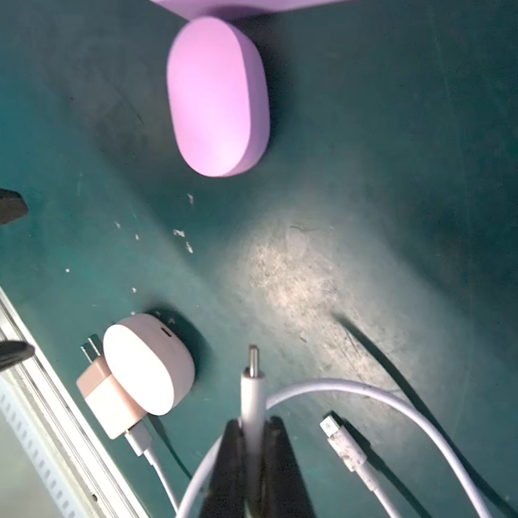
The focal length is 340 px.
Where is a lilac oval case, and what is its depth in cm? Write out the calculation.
Position in the image: (214, 71)
Opposite edges: (169, 102), (266, 89)
Size in the image = √((266 − 169)² + (102 − 89)²) = 98 px
Physical size ≈ 4.4 cm
Distance = focal length × physical size / size in the image = 340 × 4.4 / 98 = 15.3 cm
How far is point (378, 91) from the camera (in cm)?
13.3
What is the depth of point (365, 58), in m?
0.133
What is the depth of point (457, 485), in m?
0.146
